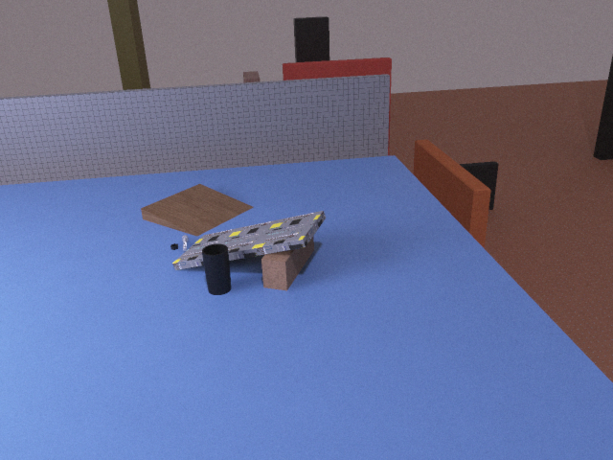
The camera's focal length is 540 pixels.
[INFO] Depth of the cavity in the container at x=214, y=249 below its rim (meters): 0.050
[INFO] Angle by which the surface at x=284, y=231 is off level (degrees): 17
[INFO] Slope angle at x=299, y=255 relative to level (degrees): 90
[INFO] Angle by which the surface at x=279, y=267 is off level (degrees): 90
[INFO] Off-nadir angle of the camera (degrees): 65
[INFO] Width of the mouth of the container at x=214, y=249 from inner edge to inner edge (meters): 0.026
